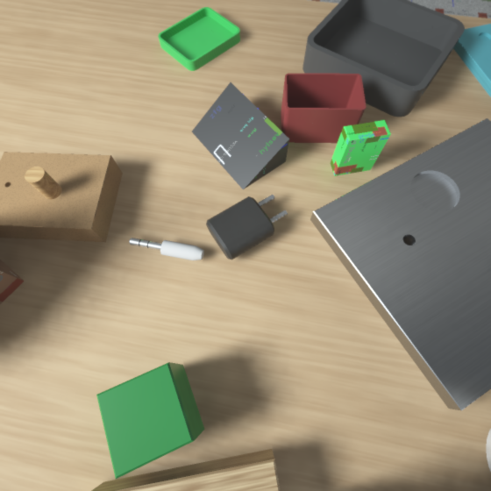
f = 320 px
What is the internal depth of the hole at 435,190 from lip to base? 0.4 cm
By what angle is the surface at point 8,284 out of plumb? 0 degrees
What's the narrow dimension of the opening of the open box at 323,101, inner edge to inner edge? 4.1 cm
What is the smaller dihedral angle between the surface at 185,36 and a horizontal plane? 0 degrees
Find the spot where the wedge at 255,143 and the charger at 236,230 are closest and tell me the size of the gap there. 1.9 cm
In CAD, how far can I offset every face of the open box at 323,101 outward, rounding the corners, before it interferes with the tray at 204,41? 10.8 cm
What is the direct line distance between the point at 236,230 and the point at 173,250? 5.5 cm
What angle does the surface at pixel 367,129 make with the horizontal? 0 degrees
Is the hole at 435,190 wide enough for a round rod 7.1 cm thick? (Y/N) N
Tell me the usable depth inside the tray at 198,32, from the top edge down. 0.9 cm
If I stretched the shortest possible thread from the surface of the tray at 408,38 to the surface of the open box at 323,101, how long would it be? 2.0 cm
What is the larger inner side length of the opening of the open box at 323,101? 6.7 cm
